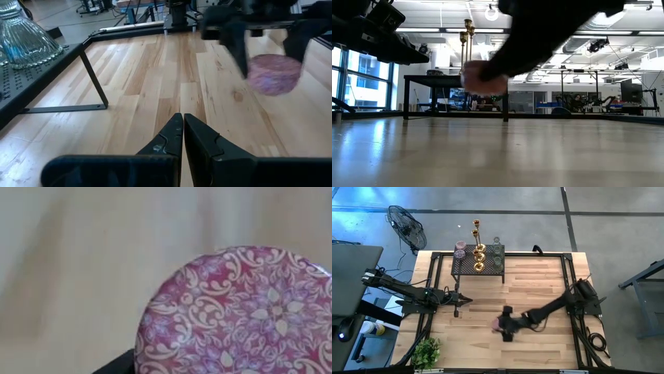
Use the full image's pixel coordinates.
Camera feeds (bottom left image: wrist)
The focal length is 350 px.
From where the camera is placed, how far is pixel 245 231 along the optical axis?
0.730 feet

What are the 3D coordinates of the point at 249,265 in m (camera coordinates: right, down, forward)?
(0.023, -0.004, 0.094)

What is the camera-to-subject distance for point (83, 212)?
0.236 metres

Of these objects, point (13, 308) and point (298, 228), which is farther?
point (298, 228)

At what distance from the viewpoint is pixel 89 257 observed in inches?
8.51

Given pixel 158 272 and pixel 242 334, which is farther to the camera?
pixel 158 272

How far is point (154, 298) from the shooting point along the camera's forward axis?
3.65 inches

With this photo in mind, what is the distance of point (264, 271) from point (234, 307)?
13 millimetres

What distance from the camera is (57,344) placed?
18.6cm

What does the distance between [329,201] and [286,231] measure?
0.044 meters

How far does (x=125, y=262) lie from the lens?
213 millimetres

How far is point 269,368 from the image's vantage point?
0.259 ft

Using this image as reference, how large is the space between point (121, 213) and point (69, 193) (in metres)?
0.039

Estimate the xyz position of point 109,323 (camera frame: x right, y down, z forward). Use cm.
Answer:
(-2.9, 2.3, 19.1)

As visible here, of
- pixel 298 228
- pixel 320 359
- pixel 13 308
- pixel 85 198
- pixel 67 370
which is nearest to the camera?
pixel 320 359

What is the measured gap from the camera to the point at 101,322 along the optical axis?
0.192 m

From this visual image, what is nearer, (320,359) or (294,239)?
(320,359)

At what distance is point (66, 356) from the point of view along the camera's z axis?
182 mm

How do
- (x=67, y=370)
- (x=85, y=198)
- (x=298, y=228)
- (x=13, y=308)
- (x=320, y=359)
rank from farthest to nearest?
(x=85, y=198), (x=298, y=228), (x=13, y=308), (x=67, y=370), (x=320, y=359)

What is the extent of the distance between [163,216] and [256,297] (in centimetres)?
15.2

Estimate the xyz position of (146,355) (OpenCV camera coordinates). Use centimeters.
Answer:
(-0.4, 1.8, 8.4)

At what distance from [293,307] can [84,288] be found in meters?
0.140

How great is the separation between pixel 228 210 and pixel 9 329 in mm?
146
